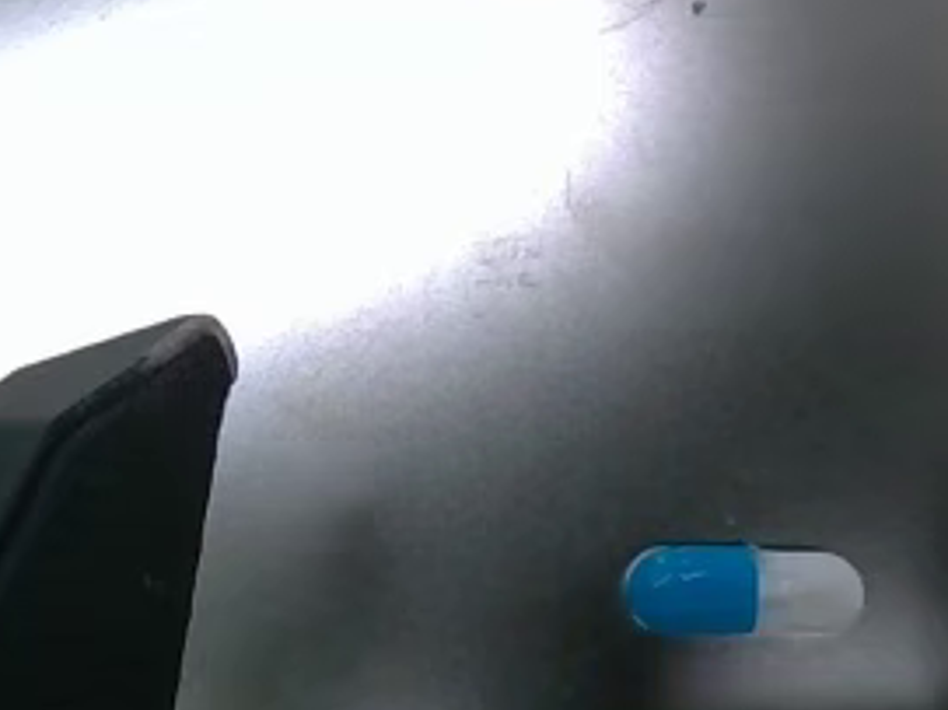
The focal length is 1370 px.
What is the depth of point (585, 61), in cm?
13.3
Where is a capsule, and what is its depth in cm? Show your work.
Location: (694, 589)
Edge pixels: (624, 589), (862, 589)
Size in pixels = 862 - 624 = 238 px
Actual size ≈ 2.1 cm
Depth = focal length · actual size / size in pixels = 1370 · 2.1 / 238 = 12.1 cm
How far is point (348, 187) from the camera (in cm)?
12.9
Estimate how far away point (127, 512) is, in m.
0.079
